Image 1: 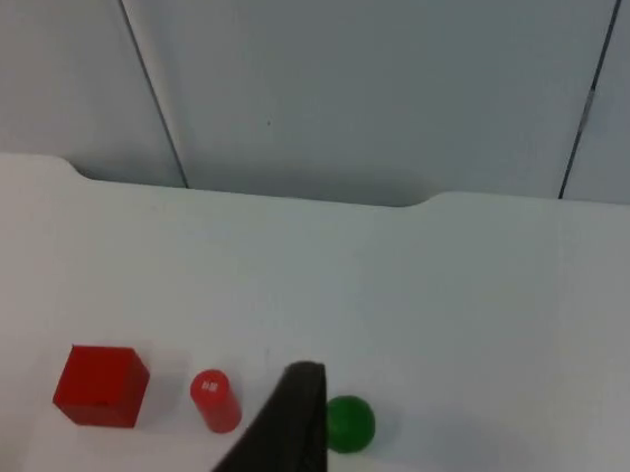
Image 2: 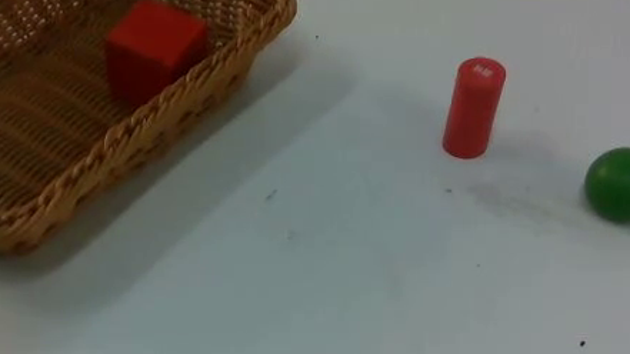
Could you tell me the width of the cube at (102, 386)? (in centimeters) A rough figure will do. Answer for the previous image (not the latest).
7 cm
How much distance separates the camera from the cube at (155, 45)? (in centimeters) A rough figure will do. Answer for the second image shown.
56 cm
